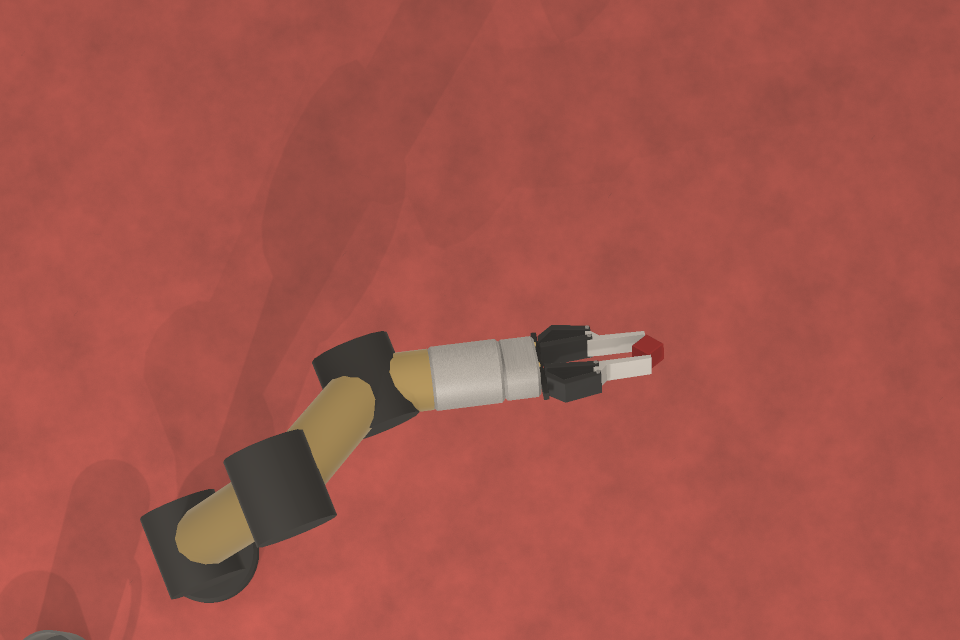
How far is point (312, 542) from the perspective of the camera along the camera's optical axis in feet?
9.14

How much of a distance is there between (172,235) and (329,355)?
15.51 inches

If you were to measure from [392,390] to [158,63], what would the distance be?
1.937 ft

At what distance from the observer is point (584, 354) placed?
2.60 m

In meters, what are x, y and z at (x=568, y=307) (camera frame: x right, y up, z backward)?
(0.104, 0.015, -2.830)

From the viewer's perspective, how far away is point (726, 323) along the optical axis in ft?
9.28

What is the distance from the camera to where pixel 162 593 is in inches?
109.26

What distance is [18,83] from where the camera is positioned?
286.7 cm

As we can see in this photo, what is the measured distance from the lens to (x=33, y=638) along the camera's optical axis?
105.67 inches

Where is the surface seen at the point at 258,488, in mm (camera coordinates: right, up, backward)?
(-220, -167, -2384)

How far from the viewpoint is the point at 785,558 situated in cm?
278.6

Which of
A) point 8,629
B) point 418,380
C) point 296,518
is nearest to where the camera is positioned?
point 296,518

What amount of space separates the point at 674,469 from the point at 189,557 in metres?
0.60

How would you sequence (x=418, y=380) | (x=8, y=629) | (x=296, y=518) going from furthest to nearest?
1. (x=8, y=629)
2. (x=418, y=380)
3. (x=296, y=518)

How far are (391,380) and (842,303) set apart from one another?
0.61m

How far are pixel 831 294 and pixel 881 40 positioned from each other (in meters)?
0.32

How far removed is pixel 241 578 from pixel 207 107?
56.4 centimetres

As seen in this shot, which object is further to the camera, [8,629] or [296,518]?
[8,629]

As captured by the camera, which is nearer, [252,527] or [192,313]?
[252,527]

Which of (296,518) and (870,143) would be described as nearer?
(296,518)

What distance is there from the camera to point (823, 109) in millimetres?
2869

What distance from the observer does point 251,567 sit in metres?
2.75

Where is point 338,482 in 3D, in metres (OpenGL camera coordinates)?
(-0.165, -0.189, -2.796)
